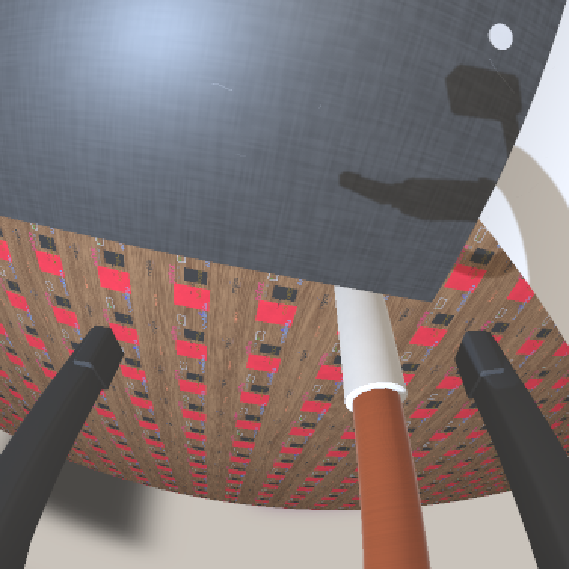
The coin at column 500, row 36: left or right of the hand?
right
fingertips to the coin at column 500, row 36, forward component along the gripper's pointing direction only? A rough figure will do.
20 centimeters
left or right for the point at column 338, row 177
right
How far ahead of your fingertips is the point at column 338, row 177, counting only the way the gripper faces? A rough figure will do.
20 centimeters
